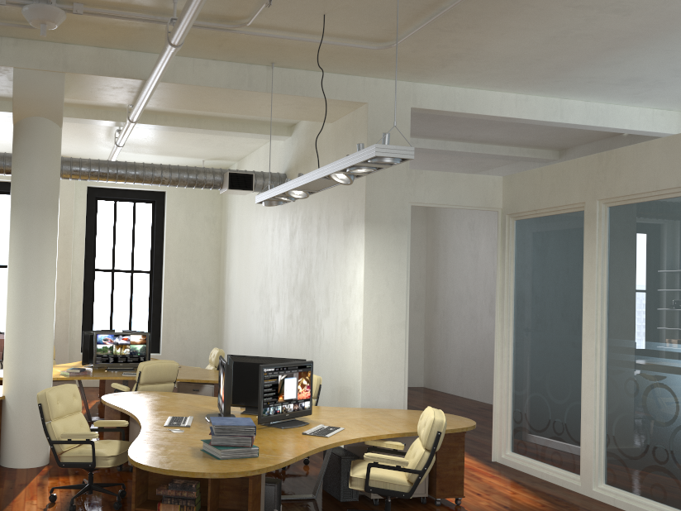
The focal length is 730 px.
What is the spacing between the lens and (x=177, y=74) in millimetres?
7756

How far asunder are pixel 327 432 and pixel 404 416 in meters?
1.39

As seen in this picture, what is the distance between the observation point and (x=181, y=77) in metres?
7.77

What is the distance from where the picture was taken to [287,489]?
712cm

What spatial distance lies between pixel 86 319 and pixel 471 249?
25.5 ft

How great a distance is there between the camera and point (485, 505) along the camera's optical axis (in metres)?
7.08

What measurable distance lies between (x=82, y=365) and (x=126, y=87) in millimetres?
4727

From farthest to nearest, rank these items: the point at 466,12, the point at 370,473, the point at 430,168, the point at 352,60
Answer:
the point at 430,168 > the point at 352,60 > the point at 466,12 > the point at 370,473

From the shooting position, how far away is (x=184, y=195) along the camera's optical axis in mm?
14645

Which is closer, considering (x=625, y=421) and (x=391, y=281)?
(x=625, y=421)

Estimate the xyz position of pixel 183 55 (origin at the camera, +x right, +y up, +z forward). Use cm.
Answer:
(-168, 215, 776)

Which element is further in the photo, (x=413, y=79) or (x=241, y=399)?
(x=413, y=79)

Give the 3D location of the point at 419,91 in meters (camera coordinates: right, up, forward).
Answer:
(0.90, 1.92, 8.88)

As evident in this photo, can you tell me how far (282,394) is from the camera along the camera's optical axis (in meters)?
6.47

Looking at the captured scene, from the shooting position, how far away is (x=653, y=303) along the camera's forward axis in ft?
23.7

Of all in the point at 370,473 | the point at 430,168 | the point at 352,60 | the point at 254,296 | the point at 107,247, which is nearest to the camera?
the point at 370,473

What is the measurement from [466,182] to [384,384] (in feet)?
8.51

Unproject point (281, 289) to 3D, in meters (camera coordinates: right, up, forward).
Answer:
(-0.91, -0.52, 11.18)

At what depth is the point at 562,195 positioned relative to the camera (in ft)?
27.2

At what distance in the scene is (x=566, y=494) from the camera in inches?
305

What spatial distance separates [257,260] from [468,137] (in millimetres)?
3897

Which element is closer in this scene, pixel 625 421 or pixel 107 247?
pixel 625 421

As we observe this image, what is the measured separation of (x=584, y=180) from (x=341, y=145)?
2824mm
